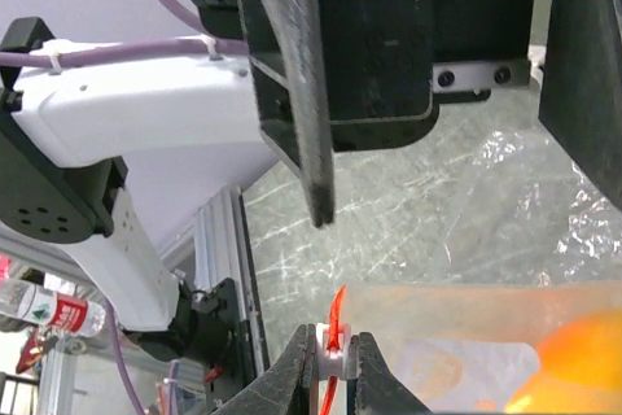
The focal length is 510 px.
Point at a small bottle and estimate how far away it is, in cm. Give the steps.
Location: (16, 298)
Edge pixels: (33, 324), (44, 288)
Apparent size = √((44 − 33)² + (324 − 288)²) = 38 px
Actual size ≈ 6.4 cm
Depth = focal length × actual size ÷ apparent size = 510 × 6.4 ÷ 38 = 85.9 cm
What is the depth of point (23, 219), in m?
0.356
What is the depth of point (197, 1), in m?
0.228
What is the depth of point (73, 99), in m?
0.290
